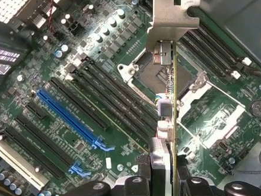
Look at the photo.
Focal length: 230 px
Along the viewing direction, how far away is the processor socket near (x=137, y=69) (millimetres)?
About 286 mm.
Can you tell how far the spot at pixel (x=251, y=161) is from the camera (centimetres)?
About 28.7 cm.
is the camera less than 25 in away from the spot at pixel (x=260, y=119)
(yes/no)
Yes.
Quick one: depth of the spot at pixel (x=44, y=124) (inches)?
About 11.7 in.
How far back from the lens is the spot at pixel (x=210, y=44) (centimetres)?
About 27.8 cm.
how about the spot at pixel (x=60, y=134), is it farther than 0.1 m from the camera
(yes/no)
Yes.
